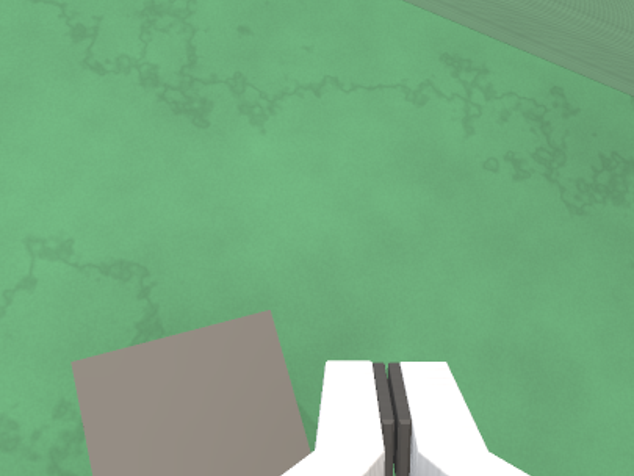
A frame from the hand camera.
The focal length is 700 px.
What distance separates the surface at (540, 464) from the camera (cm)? 19.8 cm
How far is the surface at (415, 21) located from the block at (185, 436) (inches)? 6.2 in
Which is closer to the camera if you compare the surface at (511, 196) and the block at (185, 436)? The block at (185, 436)
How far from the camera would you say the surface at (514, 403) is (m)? 0.201 m
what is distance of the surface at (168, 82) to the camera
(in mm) 209 mm
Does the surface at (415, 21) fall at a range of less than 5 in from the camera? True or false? False
